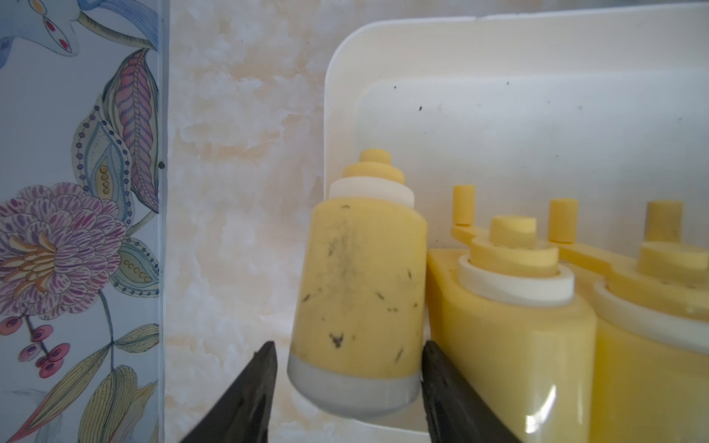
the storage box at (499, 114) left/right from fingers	8.5 cm to the right
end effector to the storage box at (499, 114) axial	8.9 cm
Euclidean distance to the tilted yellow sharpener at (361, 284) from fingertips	3.2 cm
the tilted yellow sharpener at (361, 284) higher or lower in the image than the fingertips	higher
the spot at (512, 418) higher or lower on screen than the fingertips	lower
